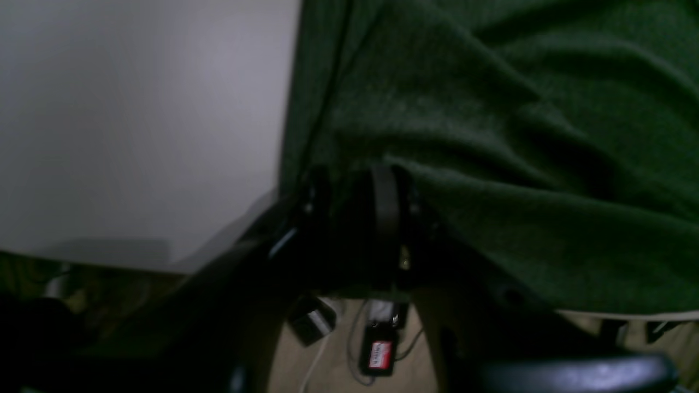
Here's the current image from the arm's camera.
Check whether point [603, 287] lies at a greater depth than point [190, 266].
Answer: yes
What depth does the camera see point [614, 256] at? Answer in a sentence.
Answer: Point [614, 256] has a depth from the camera of 138 millimeters.
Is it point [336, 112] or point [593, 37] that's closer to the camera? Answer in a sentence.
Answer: In the comparison between point [336, 112] and point [593, 37], the closer to the camera is point [336, 112].
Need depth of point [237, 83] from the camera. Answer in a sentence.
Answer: The photo places point [237, 83] at a depth of 101 millimeters.
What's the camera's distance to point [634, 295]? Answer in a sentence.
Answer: From the viewpoint of this photo, point [634, 295] is 146 millimeters away.
